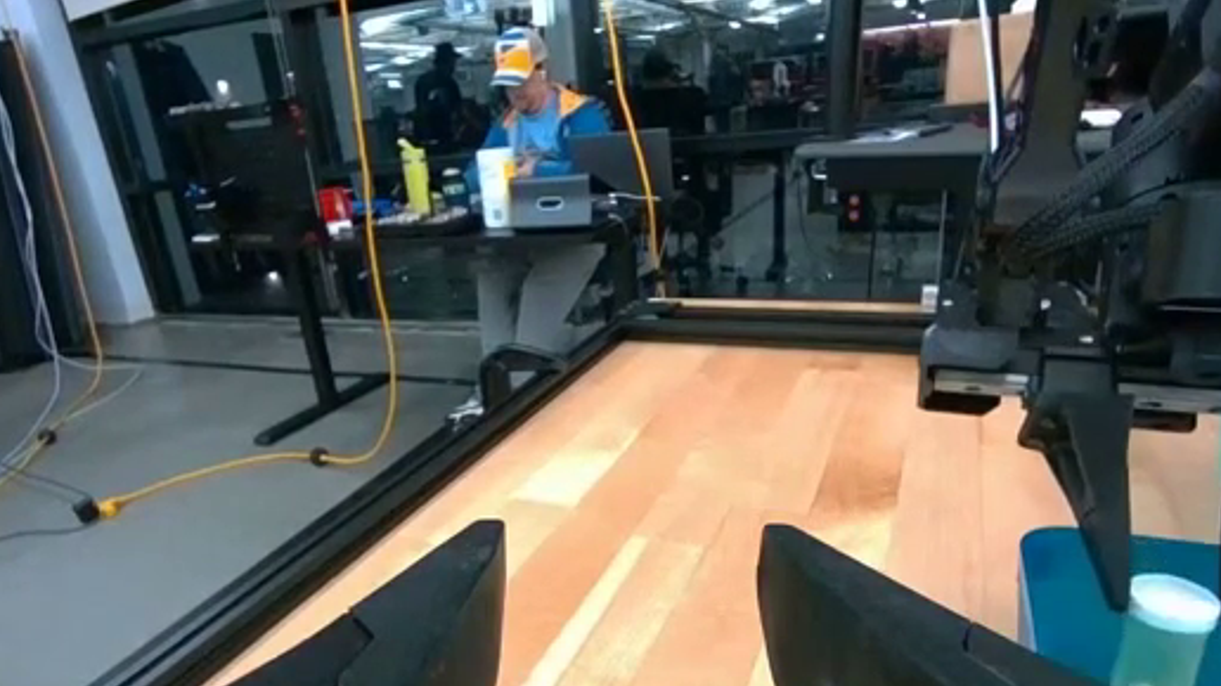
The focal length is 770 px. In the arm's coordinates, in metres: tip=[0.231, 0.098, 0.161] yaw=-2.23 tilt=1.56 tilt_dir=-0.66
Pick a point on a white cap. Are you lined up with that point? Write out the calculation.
White cap: pixel (1172, 606)
Going straight down, the gripper lands: below the picture
Offset right in the picture ≈ 0.181 m
Offset up in the picture ≈ 0.115 m
Picture right, in the arm's axes = (cos(yaw), sin(yaw)) = (cos(-2.23), sin(-2.23)) = (-0.612, -0.790)
Picture up, in the arm's axes = (-sin(yaw), cos(yaw)) = (0.790, -0.612)
Move = offset right × picture right + offset up × picture up = 0.181 × (-0.612, -0.790) + 0.115 × (0.790, -0.612) = (-0.020, -0.213) m
New position = tip + move = (0.231, 0.098) + (-0.020, -0.213) = (0.211, -0.115) m
Length of the move = √((-0.020)² + (-0.213)²) = 0.214 m
Lined up (within 0.02 m)? 0.214 ≥ 0.02, so no
